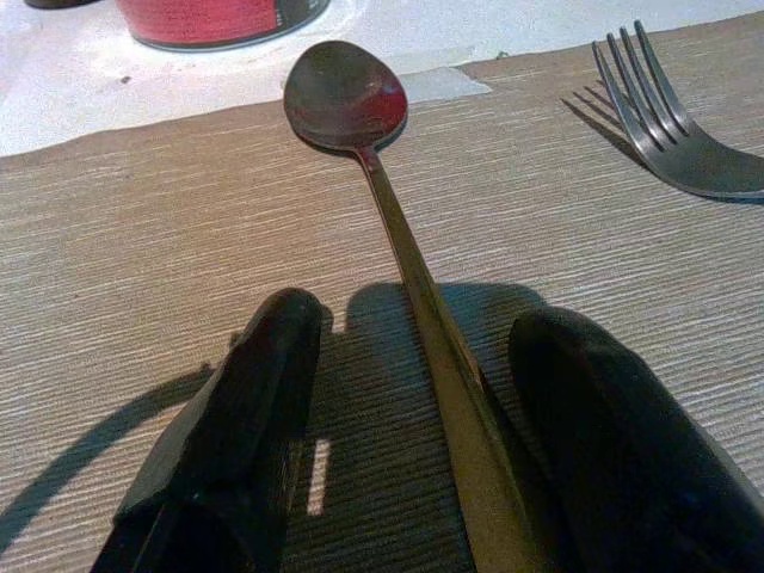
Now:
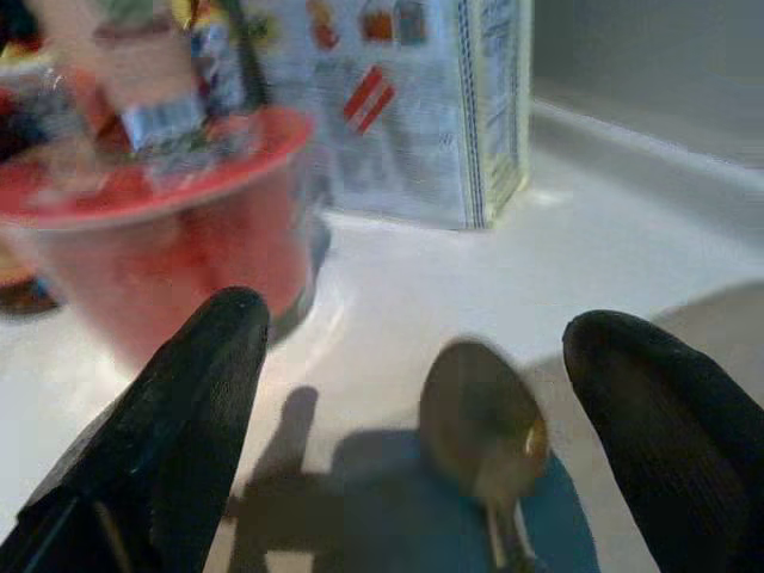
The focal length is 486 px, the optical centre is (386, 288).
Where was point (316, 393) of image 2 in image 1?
hidden
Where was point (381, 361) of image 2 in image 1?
[380, 47]
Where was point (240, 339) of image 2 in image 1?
on the gripper
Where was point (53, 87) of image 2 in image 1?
out of view
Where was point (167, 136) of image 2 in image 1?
out of view
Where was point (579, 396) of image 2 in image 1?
on the gripper
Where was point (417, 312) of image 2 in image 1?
[426, 17]
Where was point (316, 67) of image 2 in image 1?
out of view
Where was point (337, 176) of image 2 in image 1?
out of view
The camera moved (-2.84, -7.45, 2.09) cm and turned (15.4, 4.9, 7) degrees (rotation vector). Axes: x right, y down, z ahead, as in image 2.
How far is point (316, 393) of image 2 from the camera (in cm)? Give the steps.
In image 1: hidden, so can't triangulate
Depth ≈ 19.6 cm
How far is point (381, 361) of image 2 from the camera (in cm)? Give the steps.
In image 1: (380, 47)
Lens distortion: small
With the camera's turn undone = (380, 47) rotated by (-15.4, -4.9, -7) degrees = (321, 197)
Shift in y = 197 - 361 = -164 px
Pixels from centre = 197 - 288 = -91 px
Depth = (focal length · move down - pixels from centre · move ahead) / shift = (486 · (-7.45) - (-91) · 2.09) / (-164) = (-3620.7 - (-190.19)) / (-164) = -3430.51 / (-164) = 20.9 cm
